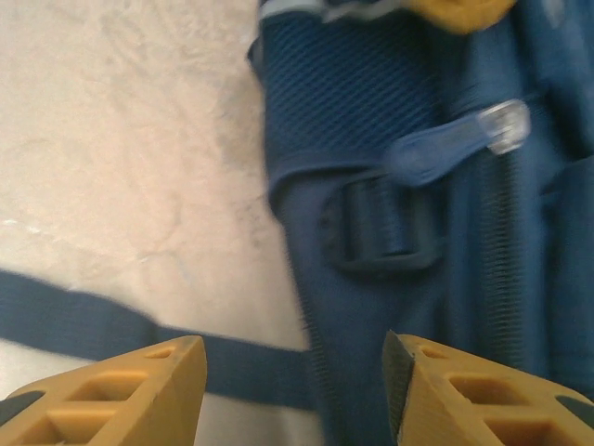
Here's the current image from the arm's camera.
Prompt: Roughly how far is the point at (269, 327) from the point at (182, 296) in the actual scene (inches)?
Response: The Euclidean distance from the point at (269, 327) to the point at (182, 296) measures 1.7 inches.

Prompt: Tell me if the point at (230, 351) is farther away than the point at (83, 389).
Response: Yes

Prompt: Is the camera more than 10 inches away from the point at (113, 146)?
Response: No

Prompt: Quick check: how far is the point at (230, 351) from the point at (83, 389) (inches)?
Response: The point at (230, 351) and the point at (83, 389) sit about 4.1 inches from each other.

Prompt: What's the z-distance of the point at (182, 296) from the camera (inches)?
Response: In camera coordinates, the point at (182, 296) has a depth of 6.7 inches.

